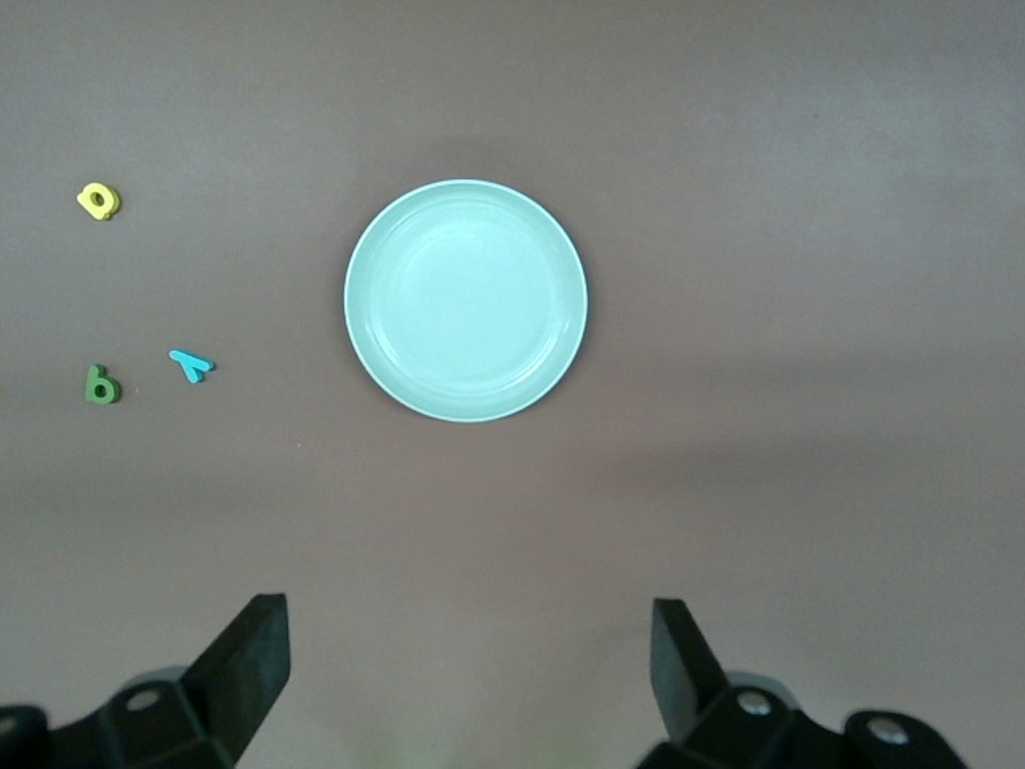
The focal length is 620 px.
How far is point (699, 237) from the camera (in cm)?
52.4
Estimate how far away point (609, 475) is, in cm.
57.0
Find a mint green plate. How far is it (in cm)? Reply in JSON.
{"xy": [465, 281], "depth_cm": 52.4}
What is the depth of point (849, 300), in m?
0.54
